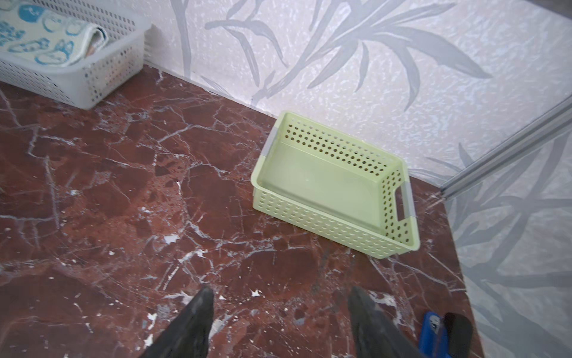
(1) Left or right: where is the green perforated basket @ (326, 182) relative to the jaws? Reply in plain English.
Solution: Relative to the gripper, the green perforated basket @ (326, 182) is on the right.
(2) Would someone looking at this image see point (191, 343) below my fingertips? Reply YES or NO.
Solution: YES.
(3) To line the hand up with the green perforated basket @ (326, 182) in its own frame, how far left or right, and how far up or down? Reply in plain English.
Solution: In gripper coordinates, pointing the fingers straight at the green perforated basket @ (326, 182) calls for a shift of 11.5 centimeters right and 12.6 centimeters down.
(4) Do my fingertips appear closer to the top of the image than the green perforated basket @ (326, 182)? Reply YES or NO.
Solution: NO.
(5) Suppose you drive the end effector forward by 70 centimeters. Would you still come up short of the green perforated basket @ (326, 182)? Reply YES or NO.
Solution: NO.
